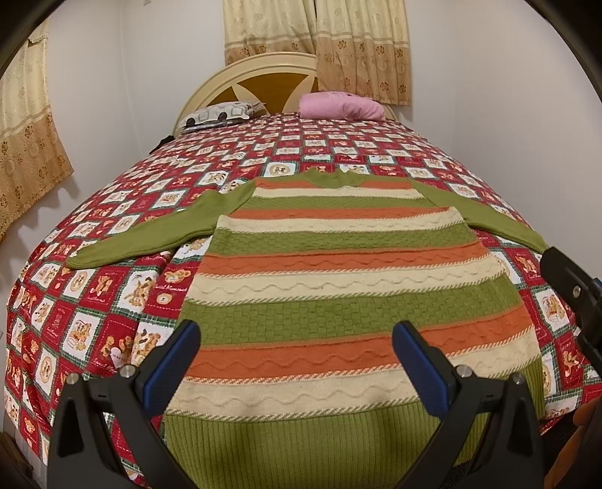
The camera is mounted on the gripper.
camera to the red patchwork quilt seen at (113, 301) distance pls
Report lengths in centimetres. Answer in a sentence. Along the camera's viewing axis, the red patchwork quilt seen at (113, 301) is 25.6 cm out.
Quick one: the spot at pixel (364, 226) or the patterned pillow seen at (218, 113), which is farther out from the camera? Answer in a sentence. Of the patterned pillow seen at (218, 113) and the spot at pixel (364, 226), the more remote from the camera is the patterned pillow seen at (218, 113).
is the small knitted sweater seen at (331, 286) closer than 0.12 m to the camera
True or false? false
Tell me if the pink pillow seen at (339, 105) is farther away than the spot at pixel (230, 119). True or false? false
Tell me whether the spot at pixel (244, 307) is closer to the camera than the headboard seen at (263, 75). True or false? true
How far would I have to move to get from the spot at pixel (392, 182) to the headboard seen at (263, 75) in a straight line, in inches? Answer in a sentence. As the crow flies, the spot at pixel (392, 182) to the headboard seen at (263, 75) is 62.7 in.
